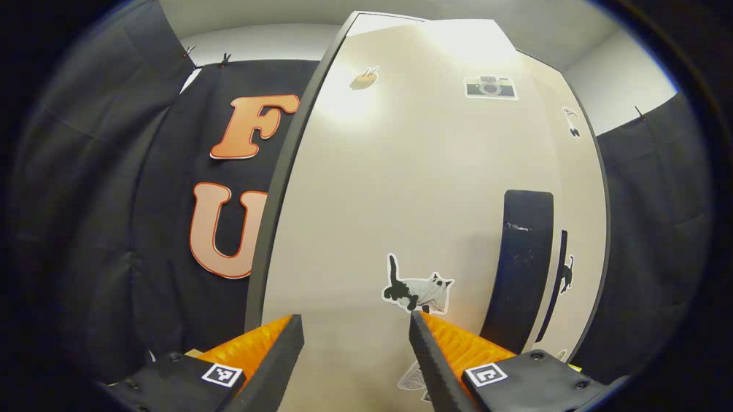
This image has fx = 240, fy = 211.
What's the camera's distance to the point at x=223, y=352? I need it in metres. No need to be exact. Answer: 0.08 metres
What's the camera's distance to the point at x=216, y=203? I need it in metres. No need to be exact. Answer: 0.57 metres
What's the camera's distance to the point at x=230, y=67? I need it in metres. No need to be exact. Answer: 0.63 metres
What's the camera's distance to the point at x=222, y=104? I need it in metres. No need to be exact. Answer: 0.61 metres
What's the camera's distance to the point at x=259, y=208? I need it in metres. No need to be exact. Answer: 0.58 metres
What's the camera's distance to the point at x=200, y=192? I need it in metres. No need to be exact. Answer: 0.57 metres
